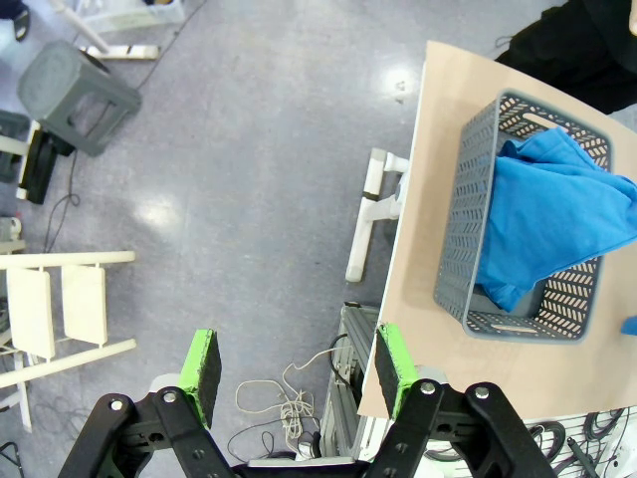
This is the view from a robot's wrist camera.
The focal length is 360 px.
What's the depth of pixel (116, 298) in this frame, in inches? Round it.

roughly 52 in

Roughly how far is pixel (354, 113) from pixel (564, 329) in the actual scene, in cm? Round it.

roughly 112 cm

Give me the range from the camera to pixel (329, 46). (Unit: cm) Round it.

roughly 132 cm

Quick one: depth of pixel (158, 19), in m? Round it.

roughly 1.24 m

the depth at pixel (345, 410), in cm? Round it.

roughly 98 cm

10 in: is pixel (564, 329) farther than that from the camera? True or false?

true

